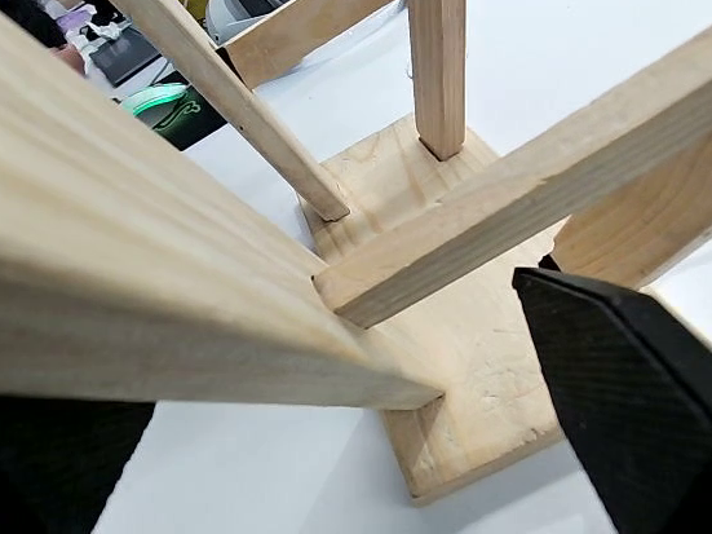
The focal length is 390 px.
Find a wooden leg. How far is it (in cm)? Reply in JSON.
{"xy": [436, 4], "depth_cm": 18.1}
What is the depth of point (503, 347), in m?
0.162
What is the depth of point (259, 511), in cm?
18.2
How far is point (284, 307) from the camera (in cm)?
7.1
